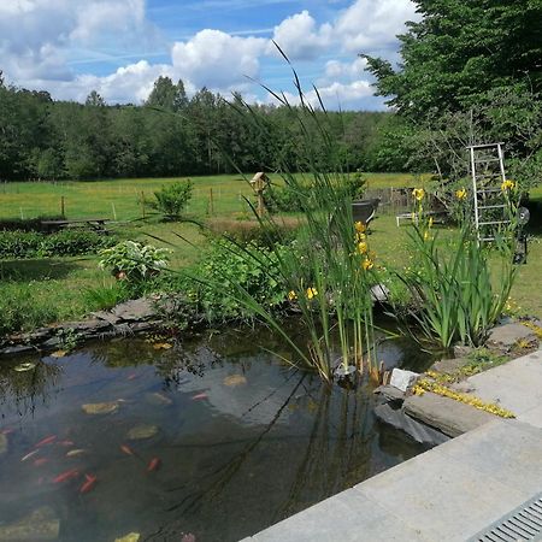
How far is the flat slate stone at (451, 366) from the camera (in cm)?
359.0
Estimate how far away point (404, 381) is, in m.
3.521
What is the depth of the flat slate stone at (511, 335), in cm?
406.2
